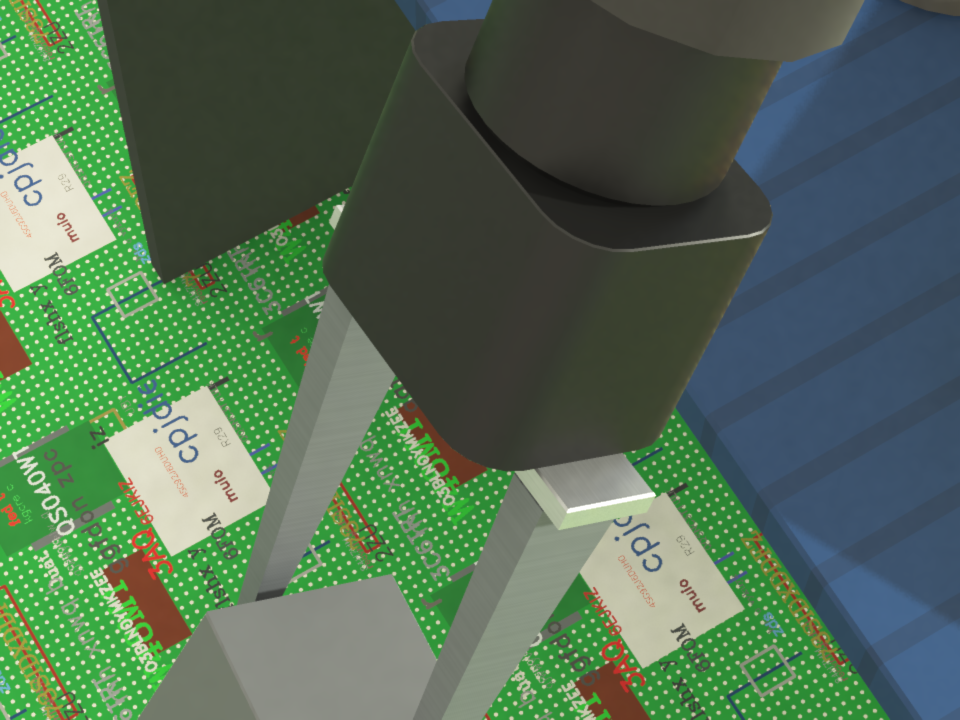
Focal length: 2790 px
How far is the point at column 473, row 449 located from the point at column 397, row 392 in mm? Answer in JSON.
=> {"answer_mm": 1545}
What's the z-distance of the point at column 460, row 91 from the camera in mm? Answer in JSON.
=> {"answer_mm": 554}
Is the point at column 953, row 5 further back in the scene than the point at column 512, row 270? Answer in JSON.
=> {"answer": true}
